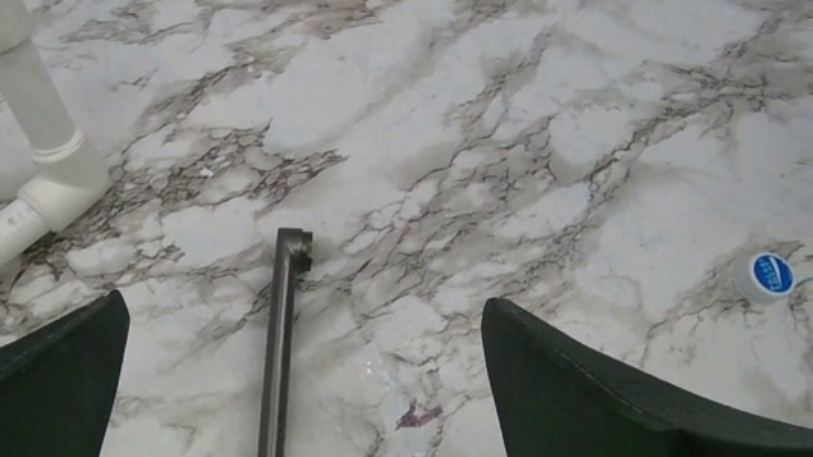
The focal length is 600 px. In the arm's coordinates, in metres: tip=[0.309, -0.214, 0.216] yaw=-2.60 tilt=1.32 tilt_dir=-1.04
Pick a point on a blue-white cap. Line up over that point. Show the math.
Blue-white cap: at (763, 274)
Spot straight below the gripper: (293, 424)
Gap right in the image ≈ 0.288 m
Gap up in the image ≈ 0.089 m
Image right, in the arm's axes = (cos(yaw), sin(yaw)) = (cos(-2.60), sin(-2.60)) = (-0.857, -0.516)
Image up, in the arm's axes = (-sin(yaw), cos(yaw)) = (0.516, -0.857)
Move = gap right * image right + gap up * image up = 0.288 * (-0.857, -0.516) + 0.089 * (0.516, -0.857) = (-0.201, -0.225) m
Target = tip + move = (0.309, -0.214) + (-0.201, -0.225) = (0.108, -0.439) m
Distance to move = sqrt((-0.201)^2 + (-0.225)^2) = 0.302 m
Lined up before the move (within 0.02 m)? 0.302 >= 0.02, so no
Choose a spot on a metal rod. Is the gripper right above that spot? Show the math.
Metal rod: at (293, 244)
Spot straight below the gripper: (293, 424)
Gap right in the image ≈ -0.003 m
Gap up in the image ≈ 0.096 m
Image right, in the arm's axes = (cos(yaw), sin(yaw)) = (cos(-2.60), sin(-2.60)) = (-0.857, -0.516)
Image up, in the arm's axes = (-sin(yaw), cos(yaw)) = (0.516, -0.857)
Move = gap right * image right + gap up * image up = -0.003 * (-0.857, -0.516) + 0.096 * (0.516, -0.857) = (0.052, -0.081) m
Target = tip + move = (0.309, -0.214) + (0.052, -0.081) = (0.361, -0.295) m
Distance to move = sqrt(0.052^2 + (-0.081)^2) = 0.096 m
Lined up (within 0.02 m)? 0.096 >= 0.02, so no
